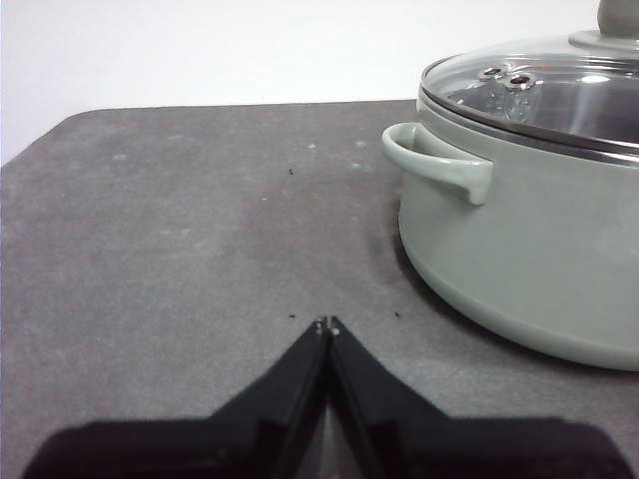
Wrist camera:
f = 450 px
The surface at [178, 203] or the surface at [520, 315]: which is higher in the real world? the surface at [520, 315]
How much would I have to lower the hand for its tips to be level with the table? 115mm
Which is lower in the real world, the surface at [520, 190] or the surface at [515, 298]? the surface at [515, 298]
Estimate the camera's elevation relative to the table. 208mm
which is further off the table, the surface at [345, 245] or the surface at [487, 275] the surface at [487, 275]
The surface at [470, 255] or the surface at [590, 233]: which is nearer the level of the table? the surface at [470, 255]
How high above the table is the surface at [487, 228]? 85mm
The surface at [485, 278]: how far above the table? 54mm
